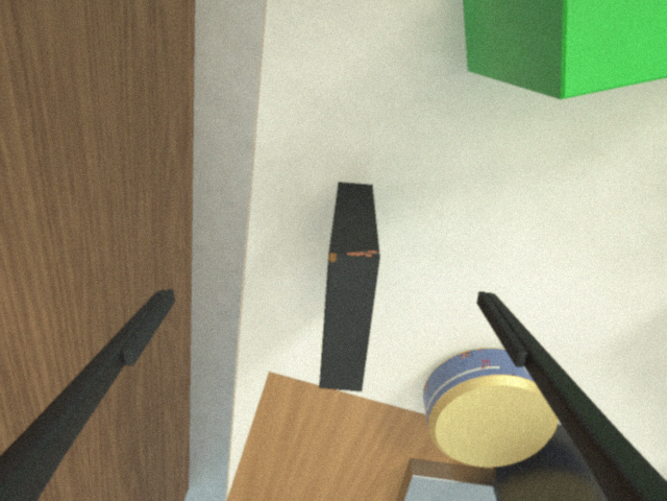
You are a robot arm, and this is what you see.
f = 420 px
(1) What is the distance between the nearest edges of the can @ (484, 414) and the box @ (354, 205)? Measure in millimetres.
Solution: 82
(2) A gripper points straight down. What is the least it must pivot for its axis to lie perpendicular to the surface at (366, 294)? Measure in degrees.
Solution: 0
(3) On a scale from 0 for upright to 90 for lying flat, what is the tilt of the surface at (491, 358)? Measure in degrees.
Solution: 0
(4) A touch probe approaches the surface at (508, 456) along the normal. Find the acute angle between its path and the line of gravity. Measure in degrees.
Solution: 0
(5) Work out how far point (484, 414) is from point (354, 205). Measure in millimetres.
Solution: 169
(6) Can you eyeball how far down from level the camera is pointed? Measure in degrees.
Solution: 63
